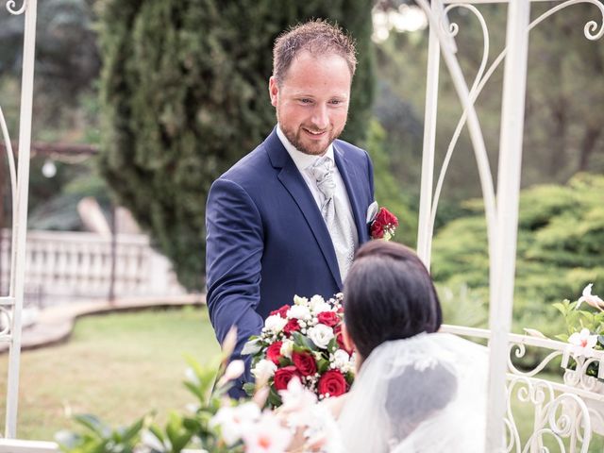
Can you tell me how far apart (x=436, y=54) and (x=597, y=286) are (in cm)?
549

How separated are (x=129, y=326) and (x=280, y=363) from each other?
821cm

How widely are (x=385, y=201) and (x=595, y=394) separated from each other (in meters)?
7.56

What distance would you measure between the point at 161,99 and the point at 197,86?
405 mm

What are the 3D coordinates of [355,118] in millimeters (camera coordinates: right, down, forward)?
(547, -1109, 8789)

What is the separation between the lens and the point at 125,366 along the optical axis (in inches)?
328

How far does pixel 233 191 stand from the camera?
115 inches

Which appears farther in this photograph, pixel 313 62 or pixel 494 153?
pixel 494 153

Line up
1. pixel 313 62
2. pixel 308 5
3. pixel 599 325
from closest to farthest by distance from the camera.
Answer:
pixel 313 62 < pixel 599 325 < pixel 308 5

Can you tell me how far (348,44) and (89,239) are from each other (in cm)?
1117

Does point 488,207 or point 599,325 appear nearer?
point 488,207

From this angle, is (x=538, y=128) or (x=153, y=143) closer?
(x=153, y=143)

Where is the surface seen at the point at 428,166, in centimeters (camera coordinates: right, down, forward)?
(55, -26, 372)

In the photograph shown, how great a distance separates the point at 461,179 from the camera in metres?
16.1

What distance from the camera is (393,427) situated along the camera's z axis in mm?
2152

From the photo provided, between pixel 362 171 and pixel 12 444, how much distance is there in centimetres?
168

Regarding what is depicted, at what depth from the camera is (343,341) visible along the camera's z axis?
2.41 meters

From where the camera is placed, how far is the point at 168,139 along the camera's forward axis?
9.09m

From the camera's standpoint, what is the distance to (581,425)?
348cm

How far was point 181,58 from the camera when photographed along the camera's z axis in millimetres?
8641

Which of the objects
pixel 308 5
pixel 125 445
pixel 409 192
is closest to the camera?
pixel 125 445

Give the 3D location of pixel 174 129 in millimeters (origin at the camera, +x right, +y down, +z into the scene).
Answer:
(-1323, -1001, 8859)

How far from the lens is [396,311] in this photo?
216 centimetres
